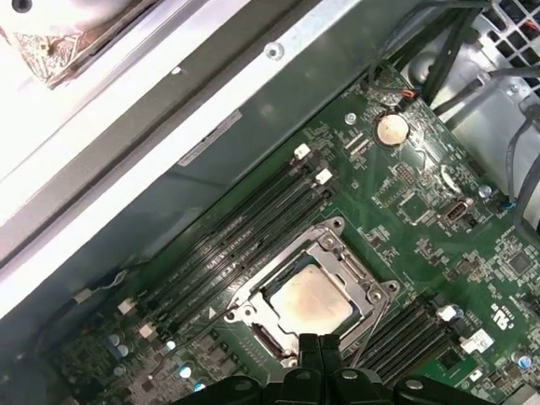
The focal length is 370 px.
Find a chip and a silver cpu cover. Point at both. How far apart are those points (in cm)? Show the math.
Chip: at (520, 262), depth ≈ 24.3 cm
Silver cpu cover: at (313, 288), depth ≈ 23.7 cm
Offset across the image ≈ 13.9 cm
Depth offset = 24.3 - 23.7 = 0.6 cm
Straight-line distance = sqrt(offset across the image^2 + depth offset^2) = sqrt(13.9^2 + 0.6^2) = 13.9 cm
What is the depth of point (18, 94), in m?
0.271
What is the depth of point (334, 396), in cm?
10.9
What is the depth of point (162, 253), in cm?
24.6
